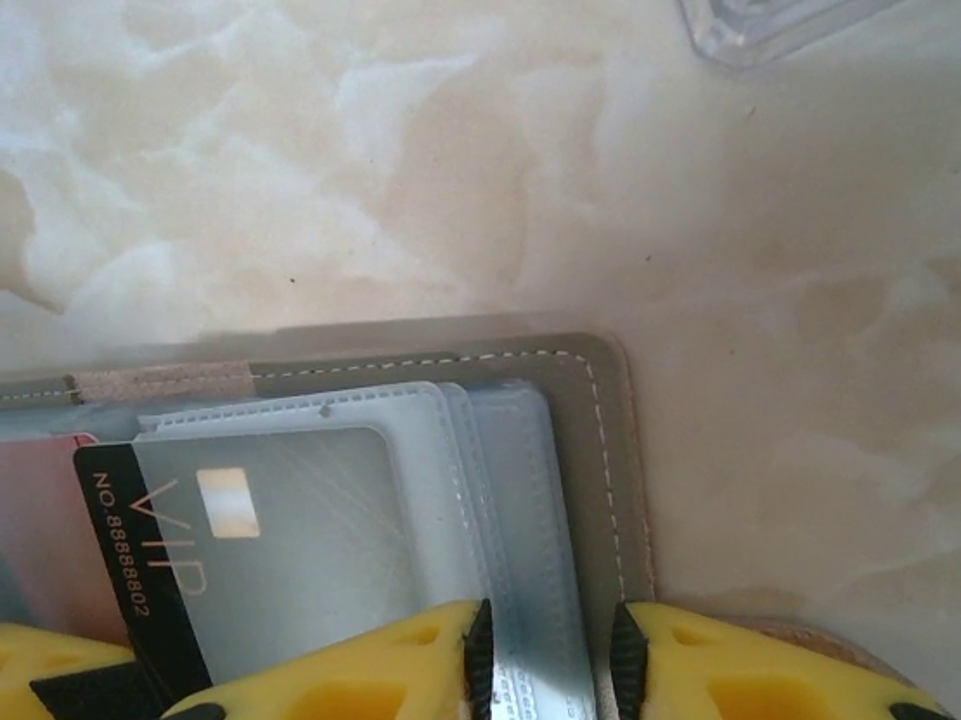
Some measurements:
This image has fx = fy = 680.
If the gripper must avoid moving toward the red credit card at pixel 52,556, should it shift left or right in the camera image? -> right
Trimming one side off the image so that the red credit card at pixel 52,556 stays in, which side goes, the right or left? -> right
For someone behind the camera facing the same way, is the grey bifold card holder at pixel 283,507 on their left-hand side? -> yes
